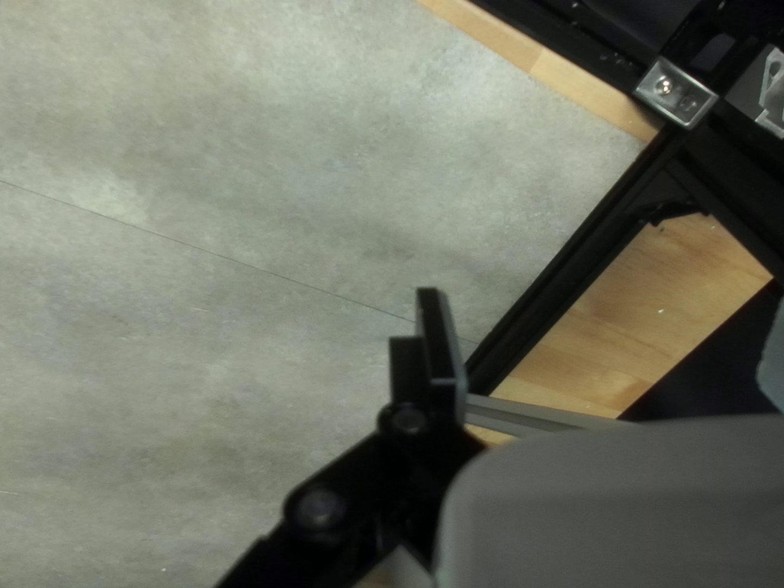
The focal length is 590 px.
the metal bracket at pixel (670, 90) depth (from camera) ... 29.2 centimetres
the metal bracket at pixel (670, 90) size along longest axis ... 3.5 centimetres
